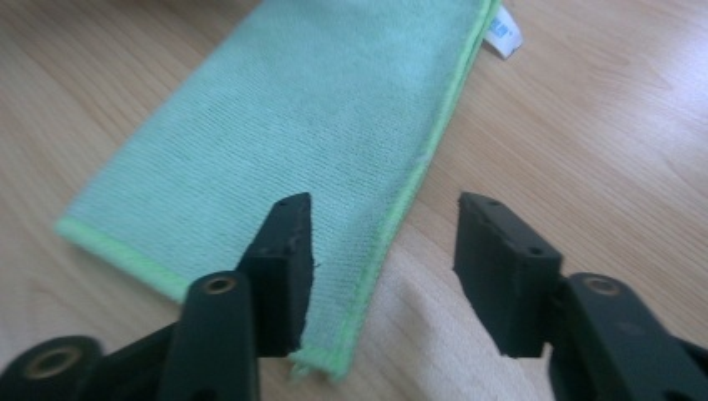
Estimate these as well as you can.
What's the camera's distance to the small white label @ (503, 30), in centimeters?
20.8 cm from the camera.

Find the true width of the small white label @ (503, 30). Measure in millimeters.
roughly 22 mm

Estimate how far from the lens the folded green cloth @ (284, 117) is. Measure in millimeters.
The folded green cloth @ (284, 117) sits about 179 mm away.

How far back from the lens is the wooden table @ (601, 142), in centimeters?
About 17.7 cm from the camera.

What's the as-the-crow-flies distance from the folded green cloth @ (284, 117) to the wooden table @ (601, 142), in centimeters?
That's roughly 15.7 cm.

